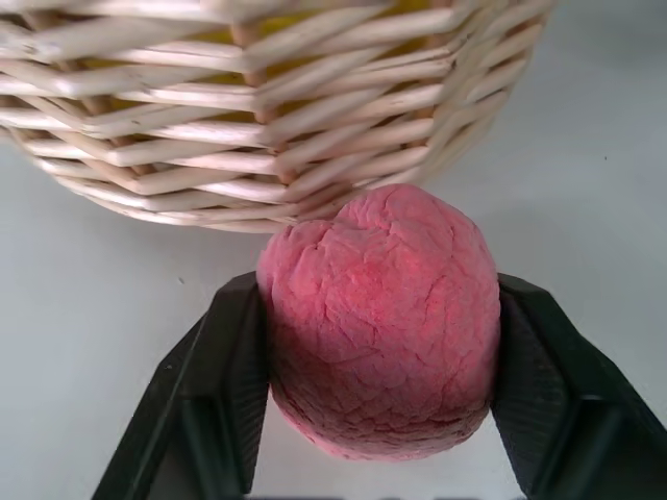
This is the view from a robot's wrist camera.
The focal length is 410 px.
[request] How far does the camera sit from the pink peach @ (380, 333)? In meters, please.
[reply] 0.069m
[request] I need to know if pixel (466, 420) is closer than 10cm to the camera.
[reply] yes
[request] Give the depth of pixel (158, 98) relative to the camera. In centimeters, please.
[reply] 7.8cm
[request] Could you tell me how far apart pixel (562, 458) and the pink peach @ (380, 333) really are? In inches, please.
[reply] 1.4in
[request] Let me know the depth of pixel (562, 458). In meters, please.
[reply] 0.064m
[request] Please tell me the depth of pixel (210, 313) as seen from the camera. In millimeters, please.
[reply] 73mm
